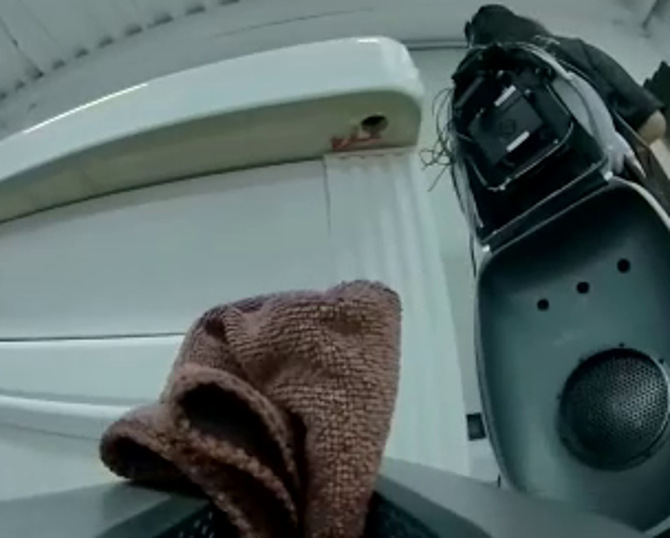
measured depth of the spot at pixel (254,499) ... 7.0 cm
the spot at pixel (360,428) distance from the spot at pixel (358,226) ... 10.3 cm
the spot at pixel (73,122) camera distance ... 16.2 cm
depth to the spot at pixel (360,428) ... 7.7 cm
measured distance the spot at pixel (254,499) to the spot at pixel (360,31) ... 228.0 cm
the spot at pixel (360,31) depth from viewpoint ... 178.6 cm
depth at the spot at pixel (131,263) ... 16.5 cm
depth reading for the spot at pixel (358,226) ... 16.0 cm
